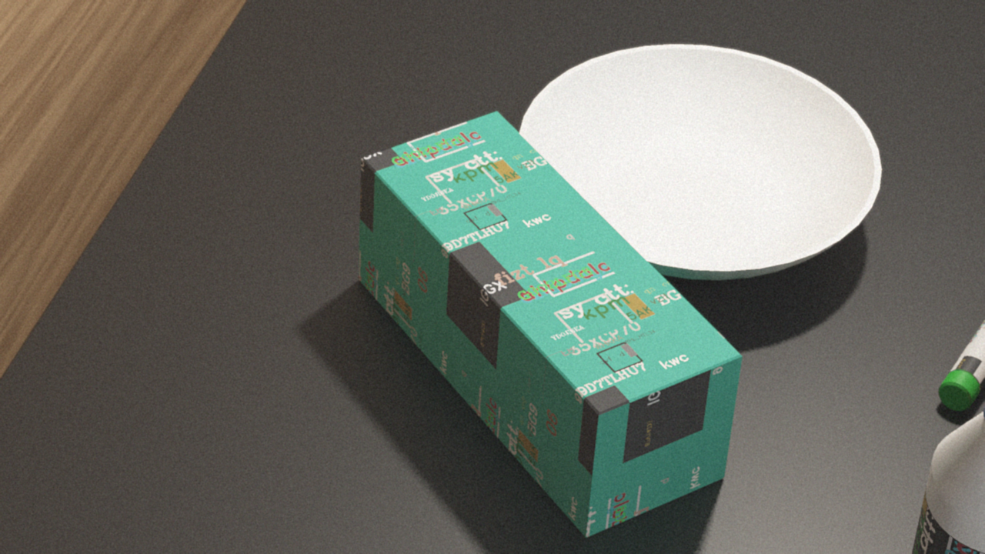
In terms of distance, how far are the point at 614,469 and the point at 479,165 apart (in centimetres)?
16.5

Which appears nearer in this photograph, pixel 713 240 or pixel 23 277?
pixel 713 240

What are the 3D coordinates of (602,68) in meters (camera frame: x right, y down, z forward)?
(0.053, -0.101, 1.345)

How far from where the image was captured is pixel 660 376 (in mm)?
1121

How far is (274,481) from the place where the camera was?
1.166 m

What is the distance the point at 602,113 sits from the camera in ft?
4.407

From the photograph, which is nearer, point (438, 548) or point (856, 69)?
point (438, 548)

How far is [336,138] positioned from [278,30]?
9.4cm

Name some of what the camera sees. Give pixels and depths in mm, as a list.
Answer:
- bowl (709, 157): 1342 mm

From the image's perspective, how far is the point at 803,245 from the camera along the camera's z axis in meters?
1.281

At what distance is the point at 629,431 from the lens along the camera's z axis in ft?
3.679

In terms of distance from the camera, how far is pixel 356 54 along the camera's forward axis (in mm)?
1398

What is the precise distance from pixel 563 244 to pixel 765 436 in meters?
0.123

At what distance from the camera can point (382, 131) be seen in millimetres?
1351

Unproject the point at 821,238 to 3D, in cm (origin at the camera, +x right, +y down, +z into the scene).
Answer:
(15.2, -1.8, 127.7)

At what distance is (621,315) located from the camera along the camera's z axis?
3.769 ft

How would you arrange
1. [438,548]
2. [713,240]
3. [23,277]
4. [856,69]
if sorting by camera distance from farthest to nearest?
[23,277], [856,69], [713,240], [438,548]

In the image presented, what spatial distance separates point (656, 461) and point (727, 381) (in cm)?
4.5
